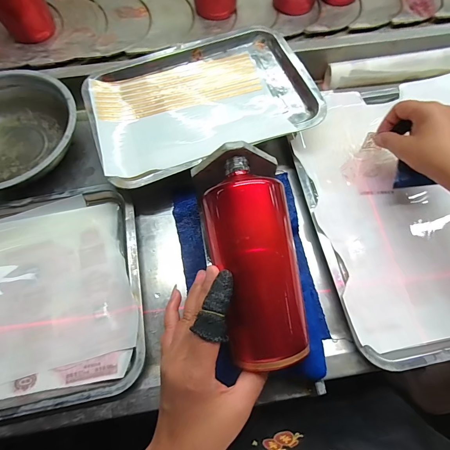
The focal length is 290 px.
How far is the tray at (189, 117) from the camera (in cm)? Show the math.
Edge pixels: (93, 140), (305, 66)
Actual size ~ 32.0 cm
Size in pixels = sqrt((305 - 93)**2 + (140 - 66)**2) = 225 px
Depth = focal length * actual size / size in pixels = 290 * 32.0 / 225 = 41.2 cm
